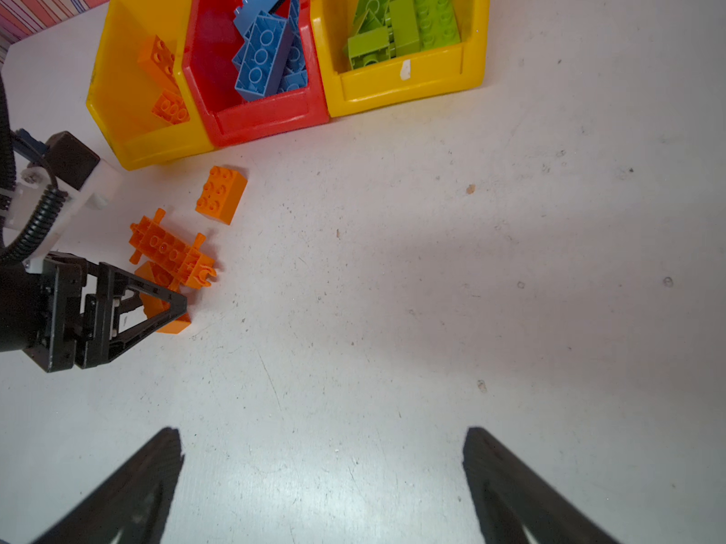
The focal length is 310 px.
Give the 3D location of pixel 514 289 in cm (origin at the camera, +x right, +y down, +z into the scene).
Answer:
(10.3, 1.1, 23.1)

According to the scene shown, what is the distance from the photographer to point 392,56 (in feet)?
0.864

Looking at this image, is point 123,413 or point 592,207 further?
point 123,413

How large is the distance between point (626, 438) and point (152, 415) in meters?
0.356

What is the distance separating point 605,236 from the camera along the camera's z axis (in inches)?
9.01

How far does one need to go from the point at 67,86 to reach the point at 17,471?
1.679ft

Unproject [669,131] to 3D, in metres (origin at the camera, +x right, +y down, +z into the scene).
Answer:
(0.201, -0.088, 0.237)

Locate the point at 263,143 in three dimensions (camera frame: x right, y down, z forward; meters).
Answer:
(-0.106, -0.126, 0.306)

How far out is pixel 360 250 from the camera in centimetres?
25.9

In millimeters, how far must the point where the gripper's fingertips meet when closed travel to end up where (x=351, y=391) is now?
146

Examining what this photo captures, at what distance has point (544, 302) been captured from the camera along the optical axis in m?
0.226

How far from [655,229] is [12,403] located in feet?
2.044

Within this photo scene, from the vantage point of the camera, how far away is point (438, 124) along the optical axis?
0.272 metres

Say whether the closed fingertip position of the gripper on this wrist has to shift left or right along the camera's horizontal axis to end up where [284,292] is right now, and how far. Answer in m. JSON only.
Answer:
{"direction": "left", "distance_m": 0.057}

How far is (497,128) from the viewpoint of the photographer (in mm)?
261

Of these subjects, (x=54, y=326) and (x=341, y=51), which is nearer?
(x=54, y=326)

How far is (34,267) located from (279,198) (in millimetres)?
189

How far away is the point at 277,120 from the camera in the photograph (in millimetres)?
267

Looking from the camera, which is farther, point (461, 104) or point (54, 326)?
point (461, 104)

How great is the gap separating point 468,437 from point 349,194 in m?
0.211

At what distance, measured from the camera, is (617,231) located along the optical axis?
22.8 cm

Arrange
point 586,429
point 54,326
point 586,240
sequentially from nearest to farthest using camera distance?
point 54,326 → point 586,429 → point 586,240

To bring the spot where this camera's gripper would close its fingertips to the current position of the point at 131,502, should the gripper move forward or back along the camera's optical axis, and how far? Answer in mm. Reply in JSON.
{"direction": "back", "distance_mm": 30}

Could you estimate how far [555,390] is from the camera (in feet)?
0.698

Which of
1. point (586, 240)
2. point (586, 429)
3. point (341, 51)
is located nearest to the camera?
point (586, 429)

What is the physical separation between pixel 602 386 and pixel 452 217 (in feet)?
0.446

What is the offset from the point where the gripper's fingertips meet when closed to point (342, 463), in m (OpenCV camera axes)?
(-0.001, 0.082, 0.131)
